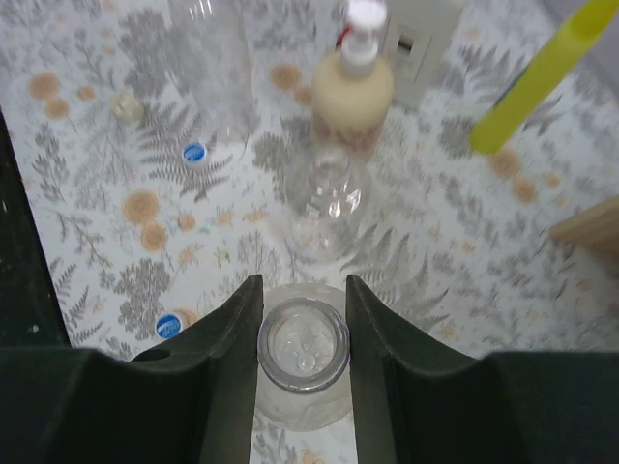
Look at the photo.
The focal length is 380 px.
In this picture, how far from the camera is the spot at pixel <587, 235>? (in millimetres) Tell me briefly.
391 millimetres, roughly.
Which one is closer to the lens, the spot at pixel <263, 66> or the spot at pixel <542, 300>, in this image? Tell me briefly.
the spot at pixel <542, 300>
which is nearer, the spot at pixel <180, 223> or the spot at pixel <357, 368>
Tell me briefly.
Looks like the spot at pixel <357, 368>.
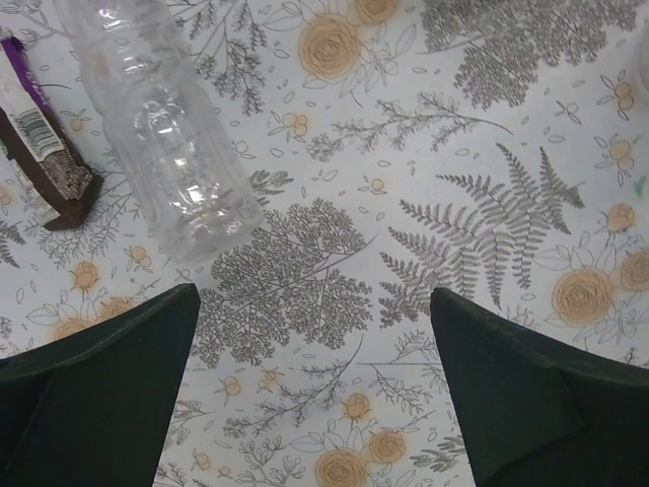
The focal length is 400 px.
In this picture, how far from the camera is the spot at pixel <329, 412>? (in millimetres) Tell me briefly.
293 millimetres, roughly.
which is nearer, the spot at pixel <369, 400> or the spot at pixel <520, 354>
Tell me briefly.
Looks like the spot at pixel <520, 354>.
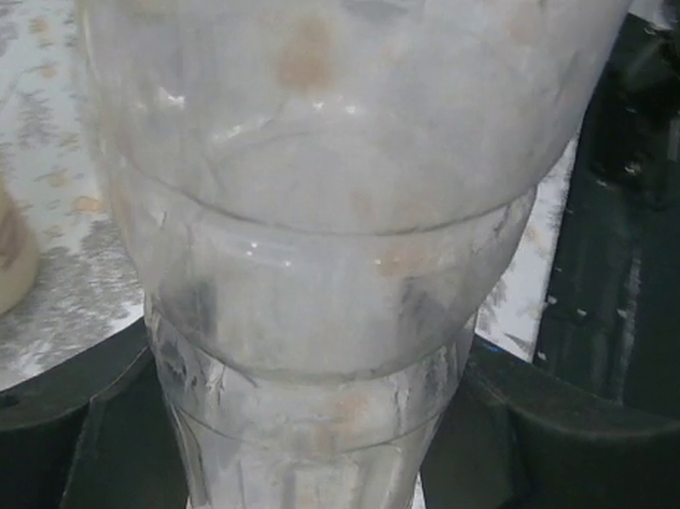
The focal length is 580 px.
In this picture, how far from the camera is the spot at pixel <70, 344>? (in millimetres) Tell me briefly.
342 millimetres, roughly.
which is nearer, the spot at pixel <522, 261> or the spot at pixel <67, 232>
Tell me briefly.
Looks like the spot at pixel <67, 232>.
